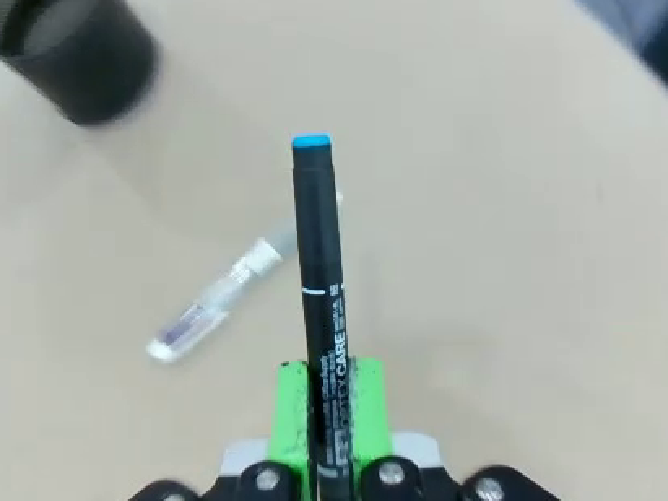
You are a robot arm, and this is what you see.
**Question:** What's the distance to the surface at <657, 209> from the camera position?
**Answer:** I'd estimate 0.335 metres.

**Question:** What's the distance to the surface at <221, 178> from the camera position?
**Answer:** I'd estimate 0.349 metres.

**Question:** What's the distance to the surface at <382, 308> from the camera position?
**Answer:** I'd estimate 0.332 metres.

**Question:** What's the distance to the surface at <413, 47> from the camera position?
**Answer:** I'd estimate 0.358 metres.

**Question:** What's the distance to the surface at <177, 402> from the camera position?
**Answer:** I'd estimate 0.328 metres.

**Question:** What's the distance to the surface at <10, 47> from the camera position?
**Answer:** I'd estimate 0.300 metres.

